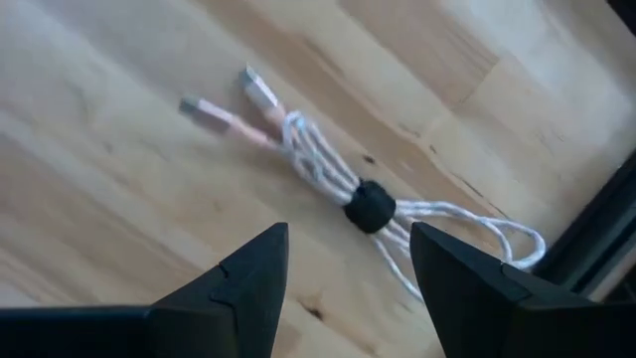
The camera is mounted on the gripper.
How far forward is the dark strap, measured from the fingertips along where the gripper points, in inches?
1.7

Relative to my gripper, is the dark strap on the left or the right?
right

